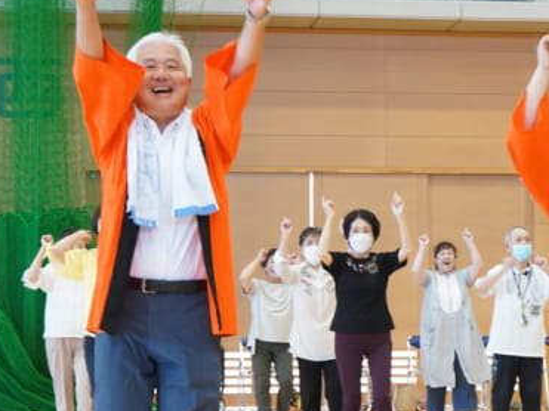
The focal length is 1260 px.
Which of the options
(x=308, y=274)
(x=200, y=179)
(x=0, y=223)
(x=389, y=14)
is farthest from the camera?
(x=389, y=14)

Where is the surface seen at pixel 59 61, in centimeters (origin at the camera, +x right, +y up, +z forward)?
(-186, 125, 1114)

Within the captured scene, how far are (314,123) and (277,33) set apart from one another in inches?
45.7

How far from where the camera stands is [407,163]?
15124mm

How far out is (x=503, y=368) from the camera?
9494mm

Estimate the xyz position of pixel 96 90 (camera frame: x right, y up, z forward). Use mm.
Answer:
(-508, 329, 3668)

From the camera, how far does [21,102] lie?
36.0ft

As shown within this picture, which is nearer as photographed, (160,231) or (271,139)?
(160,231)

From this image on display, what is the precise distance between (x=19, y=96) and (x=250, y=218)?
183 inches

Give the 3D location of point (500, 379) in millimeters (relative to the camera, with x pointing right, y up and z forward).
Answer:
(1719, -1322, 9479)

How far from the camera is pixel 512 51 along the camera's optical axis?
1519 cm

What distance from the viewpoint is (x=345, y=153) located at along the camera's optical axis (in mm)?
15114

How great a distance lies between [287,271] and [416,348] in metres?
5.88

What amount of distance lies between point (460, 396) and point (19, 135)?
16.2 feet

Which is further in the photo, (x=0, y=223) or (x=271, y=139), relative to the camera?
(x=271, y=139)

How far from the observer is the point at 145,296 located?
3.63m

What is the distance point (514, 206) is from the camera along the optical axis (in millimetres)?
15230

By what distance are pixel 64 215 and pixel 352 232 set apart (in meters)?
4.10

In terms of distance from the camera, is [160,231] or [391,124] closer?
[160,231]

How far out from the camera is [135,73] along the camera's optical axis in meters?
3.68

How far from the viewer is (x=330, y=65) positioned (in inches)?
596

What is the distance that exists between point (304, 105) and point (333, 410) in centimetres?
654

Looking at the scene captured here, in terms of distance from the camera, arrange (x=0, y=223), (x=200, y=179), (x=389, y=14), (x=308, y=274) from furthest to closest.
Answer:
(x=389, y=14) > (x=0, y=223) > (x=308, y=274) > (x=200, y=179)
